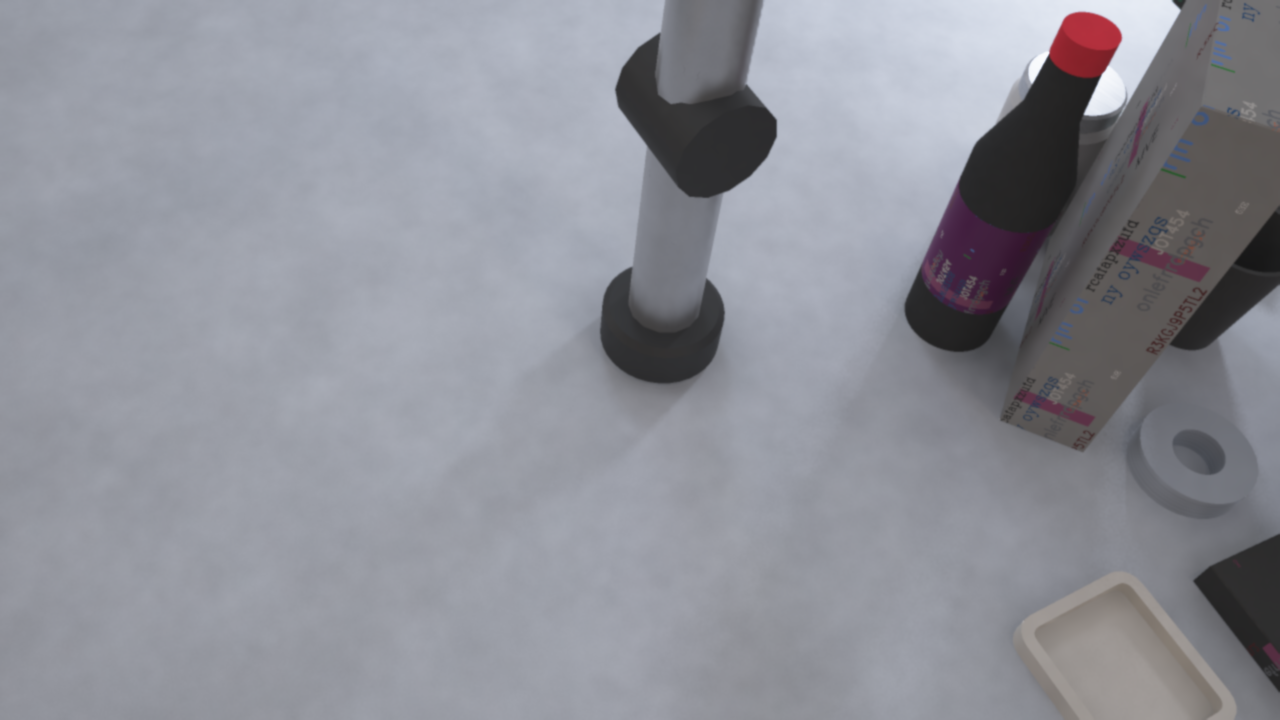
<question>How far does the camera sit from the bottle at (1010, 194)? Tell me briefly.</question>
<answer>Seen from the camera, the bottle at (1010, 194) lies at a depth of 606 mm.</answer>
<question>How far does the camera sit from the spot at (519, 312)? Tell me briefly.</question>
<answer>Seen from the camera, the spot at (519, 312) lies at a depth of 708 mm.</answer>
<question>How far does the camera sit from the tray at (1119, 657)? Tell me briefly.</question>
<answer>Seen from the camera, the tray at (1119, 657) lies at a depth of 600 mm.</answer>
